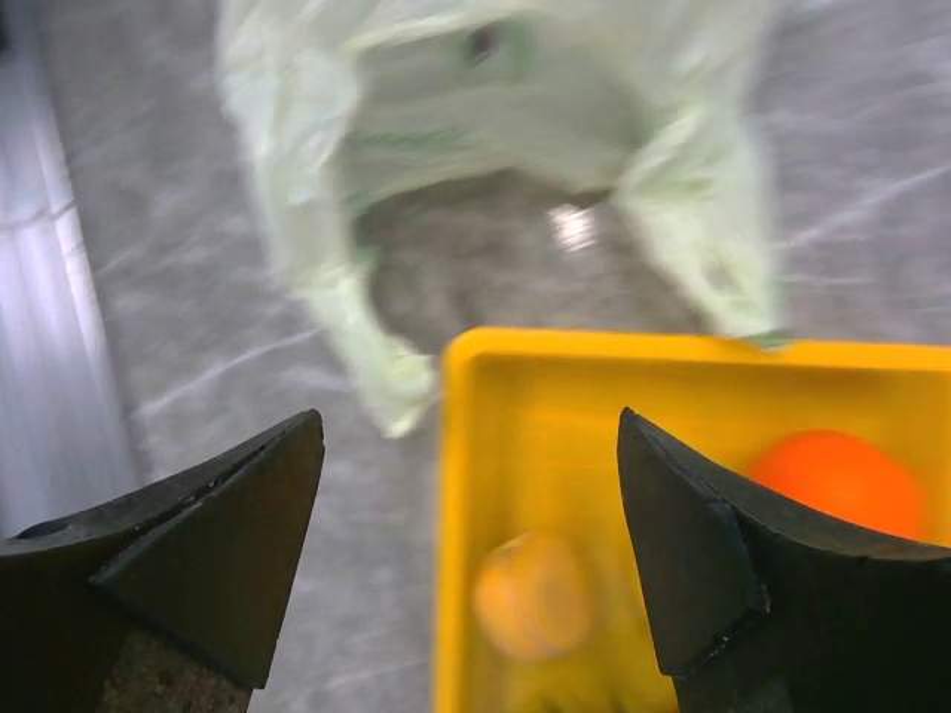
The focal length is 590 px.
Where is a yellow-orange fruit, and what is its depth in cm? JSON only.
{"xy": [532, 587], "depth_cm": 28.5}
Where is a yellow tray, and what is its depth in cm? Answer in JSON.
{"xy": [537, 400], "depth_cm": 33.5}
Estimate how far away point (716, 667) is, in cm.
8.3
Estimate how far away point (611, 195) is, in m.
0.330
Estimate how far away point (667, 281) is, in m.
0.329
